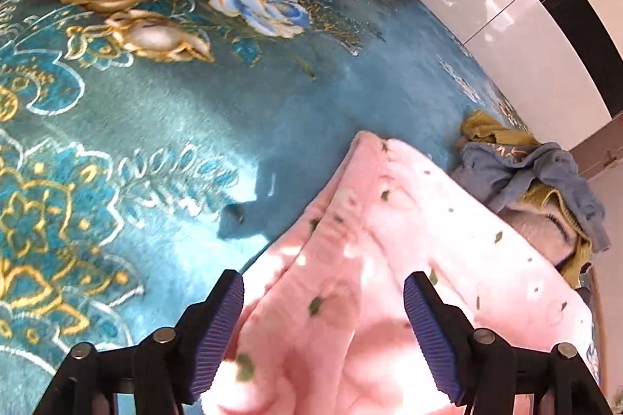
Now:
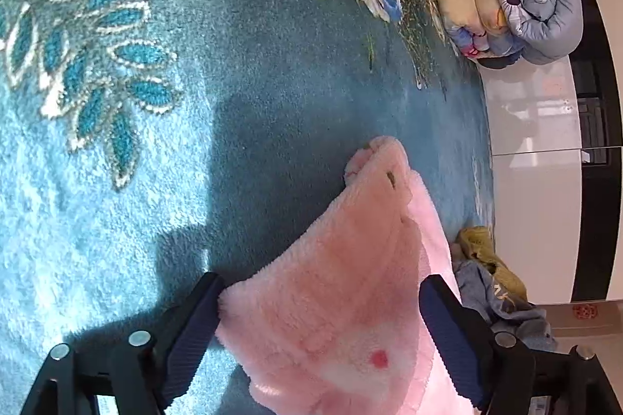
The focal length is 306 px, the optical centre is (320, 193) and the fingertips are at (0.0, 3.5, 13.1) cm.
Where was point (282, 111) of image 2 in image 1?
[282, 143]
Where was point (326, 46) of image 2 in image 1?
[278, 90]
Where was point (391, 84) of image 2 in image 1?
[332, 72]
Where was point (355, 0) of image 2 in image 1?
[272, 41]
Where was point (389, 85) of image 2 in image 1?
[331, 74]
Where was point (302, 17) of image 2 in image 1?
[254, 86]
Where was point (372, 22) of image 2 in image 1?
[293, 44]
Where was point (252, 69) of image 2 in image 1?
[254, 136]
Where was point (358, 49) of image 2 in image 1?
[296, 73]
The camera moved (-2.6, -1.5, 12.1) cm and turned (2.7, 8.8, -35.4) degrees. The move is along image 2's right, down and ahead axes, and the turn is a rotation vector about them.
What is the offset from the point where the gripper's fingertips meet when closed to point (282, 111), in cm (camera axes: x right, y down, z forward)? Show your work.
Same point in image 1: (282, 143)
Lens distortion: too large to triangulate
Depth ≈ 15.8 cm
Right of the camera ≈ -2.1 cm
Down from the camera ≈ -4.4 cm
Offset = (right, down, depth) - fingertips = (-2.1, -4.4, 15.8) - (0.0, 3.5, 13.1) = (-2.1, -7.9, 2.7) cm
Between the fingers? no
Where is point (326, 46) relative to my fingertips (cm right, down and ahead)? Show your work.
Same point in image 1: (278, 90)
Lens distortion: too large to triangulate
Depth ≈ 20.1 cm
Right of the camera ≈ 0.4 cm
Down from the camera ≈ -10.5 cm
Offset = (right, down, depth) - fingertips = (0.4, -10.5, 20.1) - (0.0, 3.5, 13.1) = (0.4, -14.0, 7.0) cm
Between the fingers? no
